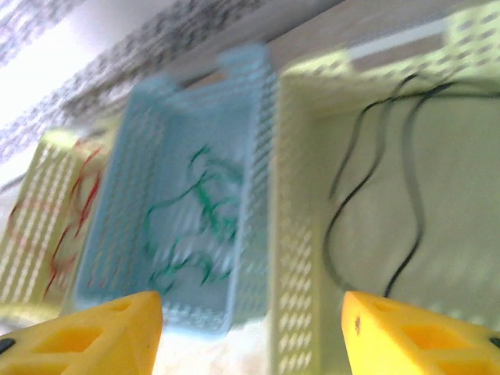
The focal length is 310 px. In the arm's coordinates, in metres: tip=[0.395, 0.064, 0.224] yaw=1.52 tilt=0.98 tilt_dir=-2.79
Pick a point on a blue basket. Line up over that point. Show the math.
Blue basket: at (254, 234)
Where the gripper would land: (373, 319)
Error right in the picture ≈ -0.079 m
Error up in the picture ≈ 0.070 m
Picture right, in the arm's axes = (cos(yaw), sin(yaw)) = (cos(1.52), sin(1.52)) = (0.051, 0.999)
Picture up, in the arm's axes = (-sin(yaw), cos(yaw)) = (-0.999, 0.051)
Move = error right · picture right + error up · picture up = -0.079 · (0.051, 0.999) + 0.070 · (-0.999, 0.051) = (-0.074, -0.075) m
New position = tip + move = (0.395, 0.064) + (-0.074, -0.075) = (0.321, -0.011) m
Length of the move = √((-0.074)² + (-0.075)²) = 0.105 m
Lined up before moving (within 0.02 m)? 0.105 ≥ 0.02, so no
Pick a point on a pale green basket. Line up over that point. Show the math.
Pale green basket: at (293, 234)
Where the gripper would land: (373, 319)
Error right in the picture ≈ -0.049 m
Error up in the picture ≈ 0.070 m
Picture right, in the arm's axes = (cos(yaw), sin(yaw)) = (cos(1.52), sin(1.52)) = (0.051, 0.999)
Picture up, in the arm's axes = (-sin(yaw), cos(yaw)) = (-0.999, 0.051)
Move = error right · picture right + error up · picture up = -0.049 · (0.051, 0.999) + 0.070 · (-0.999, 0.051) = (-0.072, -0.045) m
New position = tip + move = (0.395, 0.064) + (-0.072, -0.045) = (0.323, 0.019) m
Length of the move = √((-0.072)² + (-0.045)²) = 0.085 m
Lined up before moving (within 0.02 m)? 0.085 ≥ 0.02, so no
